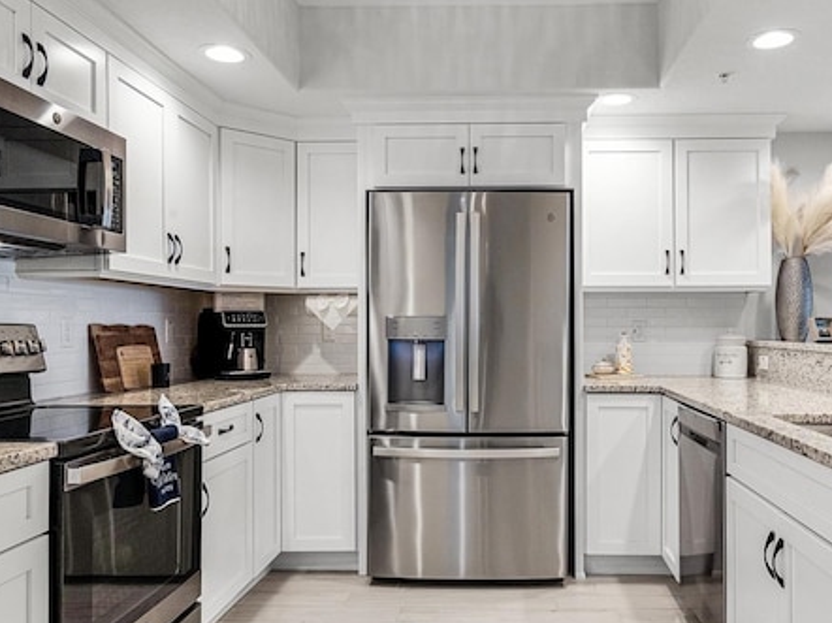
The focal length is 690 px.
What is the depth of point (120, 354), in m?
2.747
